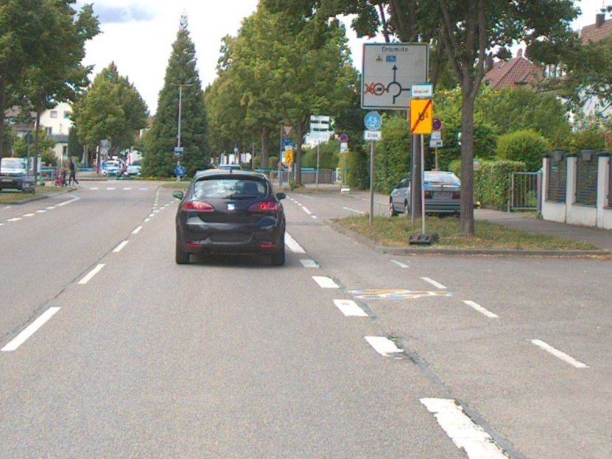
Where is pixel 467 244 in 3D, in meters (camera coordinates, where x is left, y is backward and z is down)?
(-2.97, -22.19, 0.25)

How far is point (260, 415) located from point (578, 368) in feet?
10.8

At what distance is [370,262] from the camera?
64.0 feet

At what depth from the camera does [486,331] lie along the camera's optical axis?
451 inches

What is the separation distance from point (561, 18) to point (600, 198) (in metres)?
5.60

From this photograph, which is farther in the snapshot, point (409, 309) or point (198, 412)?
point (409, 309)

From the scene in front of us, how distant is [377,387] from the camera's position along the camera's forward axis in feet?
27.4

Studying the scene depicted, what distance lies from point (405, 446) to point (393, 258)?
1370 centimetres

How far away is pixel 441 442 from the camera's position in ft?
22.1

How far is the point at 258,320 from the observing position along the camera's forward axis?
11793mm

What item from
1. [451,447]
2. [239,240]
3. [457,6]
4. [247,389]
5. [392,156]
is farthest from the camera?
[392,156]

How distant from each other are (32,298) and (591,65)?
19303mm

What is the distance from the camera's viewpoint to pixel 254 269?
706 inches

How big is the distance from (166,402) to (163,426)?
630 mm

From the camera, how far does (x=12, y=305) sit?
41.8 ft

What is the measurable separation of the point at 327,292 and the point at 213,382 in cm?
650

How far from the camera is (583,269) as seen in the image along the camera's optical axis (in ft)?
60.5

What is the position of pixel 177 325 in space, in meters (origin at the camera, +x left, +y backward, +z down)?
(1.22, -11.35, 0.87)

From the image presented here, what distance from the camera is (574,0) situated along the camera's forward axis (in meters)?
30.1

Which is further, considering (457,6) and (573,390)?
(457,6)

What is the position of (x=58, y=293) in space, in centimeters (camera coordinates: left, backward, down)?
(295, -1411, 73)

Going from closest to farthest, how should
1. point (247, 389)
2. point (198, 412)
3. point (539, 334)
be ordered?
point (198, 412)
point (247, 389)
point (539, 334)

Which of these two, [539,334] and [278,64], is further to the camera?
[278,64]
